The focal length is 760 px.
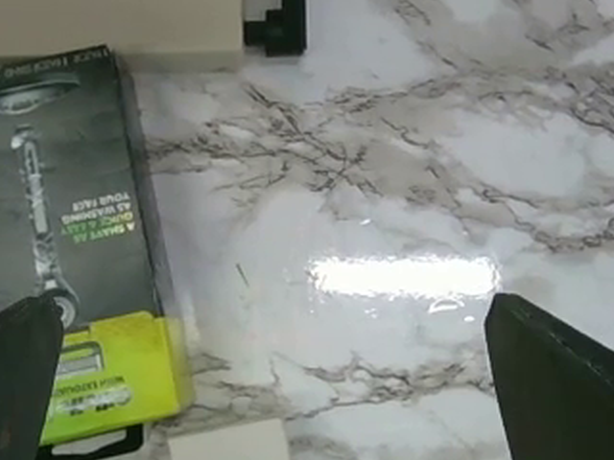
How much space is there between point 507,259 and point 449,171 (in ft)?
0.19

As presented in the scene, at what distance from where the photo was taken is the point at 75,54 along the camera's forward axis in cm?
36.6

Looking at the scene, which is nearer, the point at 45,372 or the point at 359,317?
the point at 45,372

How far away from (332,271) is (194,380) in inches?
3.66

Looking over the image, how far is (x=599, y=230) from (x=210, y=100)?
0.740 feet

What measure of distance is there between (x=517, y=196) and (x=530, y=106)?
0.171 ft

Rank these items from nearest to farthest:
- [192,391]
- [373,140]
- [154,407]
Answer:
[154,407], [192,391], [373,140]

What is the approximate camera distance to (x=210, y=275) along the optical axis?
1.331 ft

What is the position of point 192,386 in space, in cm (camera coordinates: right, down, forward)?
(-5.9, 8.0, 39.0)

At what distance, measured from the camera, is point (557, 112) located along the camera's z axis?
0.42 m

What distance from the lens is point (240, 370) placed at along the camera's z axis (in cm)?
39.9

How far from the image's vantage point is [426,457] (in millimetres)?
392

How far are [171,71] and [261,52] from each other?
0.05 meters

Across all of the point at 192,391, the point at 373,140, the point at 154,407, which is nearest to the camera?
the point at 154,407

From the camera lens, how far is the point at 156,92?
420mm

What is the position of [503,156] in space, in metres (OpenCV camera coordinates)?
(0.108, -0.041, 0.416)

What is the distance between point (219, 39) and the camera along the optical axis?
396 millimetres

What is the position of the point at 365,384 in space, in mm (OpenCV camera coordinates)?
(31, 81, 398)

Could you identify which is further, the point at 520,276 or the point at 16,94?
the point at 520,276

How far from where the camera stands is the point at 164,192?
41.2cm

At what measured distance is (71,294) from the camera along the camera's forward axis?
351mm

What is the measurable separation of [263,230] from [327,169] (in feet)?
0.16

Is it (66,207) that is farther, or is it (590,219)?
(590,219)
